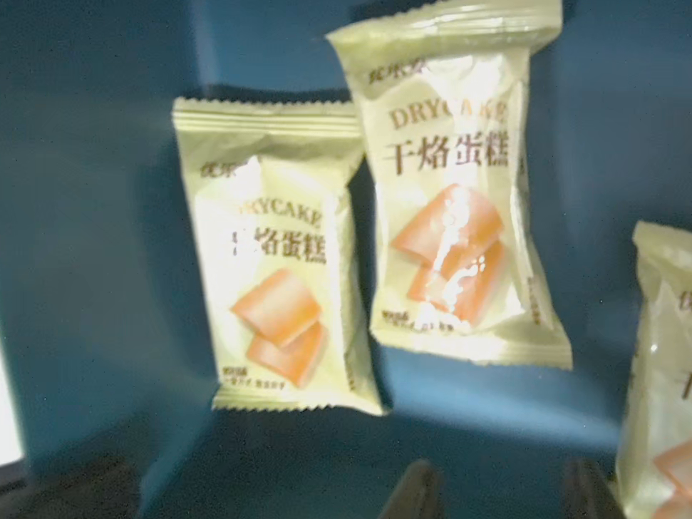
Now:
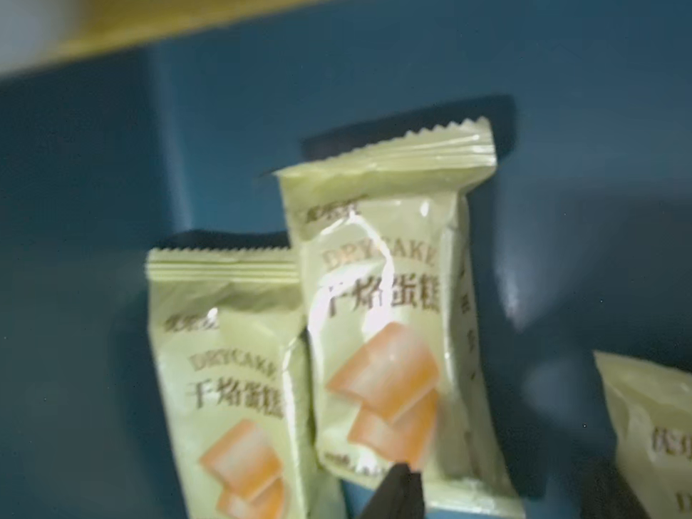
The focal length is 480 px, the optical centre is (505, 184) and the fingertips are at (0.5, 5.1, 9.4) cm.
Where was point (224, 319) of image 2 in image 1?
[264, 168]
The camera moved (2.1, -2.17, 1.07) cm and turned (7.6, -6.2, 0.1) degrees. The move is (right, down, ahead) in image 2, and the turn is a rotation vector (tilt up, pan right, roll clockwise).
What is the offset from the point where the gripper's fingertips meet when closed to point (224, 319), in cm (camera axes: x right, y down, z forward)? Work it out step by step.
Match in image 1: (264, 168)
Lens distortion: small, but non-square pixels can throw off triangulation
Depth by eye ~ 12.8 cm
Right of the camera ~ -7.5 cm
Down from the camera ~ 3.3 cm
From the fingertips = (right, down, depth) - fingertips = (-7.5, 3.3, 12.8) - (0.5, 5.1, 9.4) = (-8.0, -1.8, 3.4) cm
Between the fingers? no
